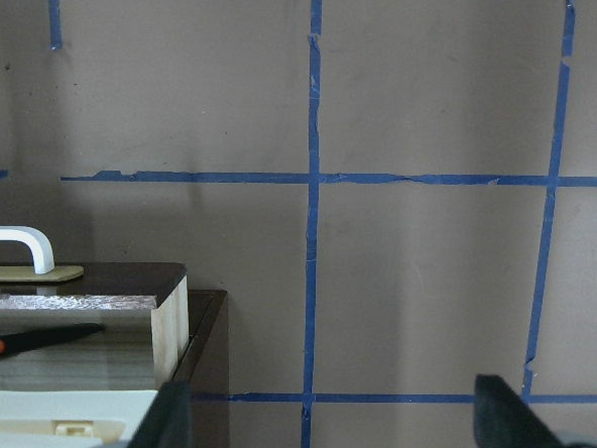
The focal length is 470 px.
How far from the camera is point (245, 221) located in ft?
1.553

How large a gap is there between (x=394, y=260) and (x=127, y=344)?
0.267 meters

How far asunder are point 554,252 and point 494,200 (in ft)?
0.281

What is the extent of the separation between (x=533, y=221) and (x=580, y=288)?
90 millimetres

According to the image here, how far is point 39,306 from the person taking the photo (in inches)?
12.48

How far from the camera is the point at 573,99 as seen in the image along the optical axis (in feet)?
1.488

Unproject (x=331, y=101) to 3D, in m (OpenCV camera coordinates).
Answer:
(0.032, -0.118, 0.451)

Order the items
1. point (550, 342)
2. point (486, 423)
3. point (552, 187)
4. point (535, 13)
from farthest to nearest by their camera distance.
point (550, 342), point (552, 187), point (535, 13), point (486, 423)

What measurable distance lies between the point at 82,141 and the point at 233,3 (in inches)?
7.75

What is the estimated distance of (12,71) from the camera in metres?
0.441

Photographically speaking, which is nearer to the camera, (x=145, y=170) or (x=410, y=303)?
(x=145, y=170)

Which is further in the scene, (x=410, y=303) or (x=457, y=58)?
(x=410, y=303)

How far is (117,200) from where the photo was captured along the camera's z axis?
46.7 centimetres

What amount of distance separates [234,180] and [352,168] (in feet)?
0.386

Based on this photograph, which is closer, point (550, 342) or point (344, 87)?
point (344, 87)

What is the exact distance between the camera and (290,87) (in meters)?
0.448

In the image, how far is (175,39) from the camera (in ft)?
1.436

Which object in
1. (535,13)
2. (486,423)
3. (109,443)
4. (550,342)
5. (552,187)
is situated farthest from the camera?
(550,342)

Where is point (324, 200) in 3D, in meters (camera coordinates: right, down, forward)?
(0.026, -0.024, 0.470)

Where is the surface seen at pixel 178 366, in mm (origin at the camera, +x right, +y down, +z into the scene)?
(-84, 100, 329)

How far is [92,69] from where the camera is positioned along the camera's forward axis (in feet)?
1.450

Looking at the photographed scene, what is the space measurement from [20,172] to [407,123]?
15.13 inches

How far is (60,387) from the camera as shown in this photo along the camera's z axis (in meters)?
0.368
